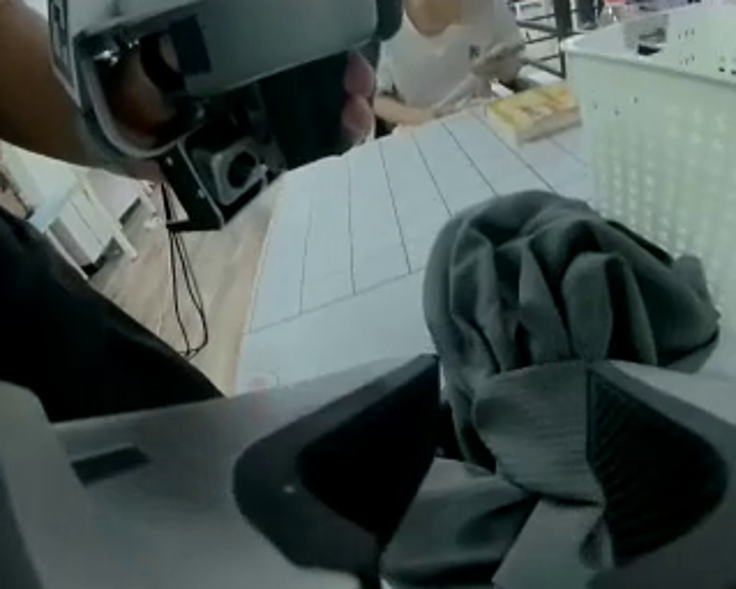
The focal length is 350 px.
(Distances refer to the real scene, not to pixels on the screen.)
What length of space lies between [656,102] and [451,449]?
27.9 cm

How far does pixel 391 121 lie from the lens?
0.917 metres

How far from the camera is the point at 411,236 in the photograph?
44.2cm

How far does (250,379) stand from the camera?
403mm

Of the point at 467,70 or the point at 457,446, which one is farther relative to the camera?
the point at 467,70

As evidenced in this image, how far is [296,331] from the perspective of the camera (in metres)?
0.420

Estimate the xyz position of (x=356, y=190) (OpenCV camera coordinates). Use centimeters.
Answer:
(-2.5, -16.9, 58.1)

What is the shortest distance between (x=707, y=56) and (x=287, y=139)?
42.2 centimetres

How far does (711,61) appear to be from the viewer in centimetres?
18.5

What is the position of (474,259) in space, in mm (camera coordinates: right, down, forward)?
(76, -24, 249)

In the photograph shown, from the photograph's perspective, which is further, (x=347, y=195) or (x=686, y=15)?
(x=347, y=195)

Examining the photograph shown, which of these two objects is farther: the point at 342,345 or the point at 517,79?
the point at 517,79

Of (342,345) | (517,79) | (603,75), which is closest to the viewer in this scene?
(603,75)

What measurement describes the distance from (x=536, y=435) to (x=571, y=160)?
1.294ft

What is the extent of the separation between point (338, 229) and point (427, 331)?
0.796 ft

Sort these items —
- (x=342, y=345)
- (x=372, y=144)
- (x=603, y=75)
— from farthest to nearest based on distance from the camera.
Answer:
(x=372, y=144), (x=342, y=345), (x=603, y=75)

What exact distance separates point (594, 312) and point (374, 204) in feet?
1.332

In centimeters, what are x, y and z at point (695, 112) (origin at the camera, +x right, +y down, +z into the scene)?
(17.3, -9.2, 11.1)

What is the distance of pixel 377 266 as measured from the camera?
1.422 ft

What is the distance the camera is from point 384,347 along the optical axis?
353mm

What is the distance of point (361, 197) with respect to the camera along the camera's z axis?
1.836 ft

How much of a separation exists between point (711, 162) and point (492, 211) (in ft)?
0.576

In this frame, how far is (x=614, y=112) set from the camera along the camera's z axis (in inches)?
6.45
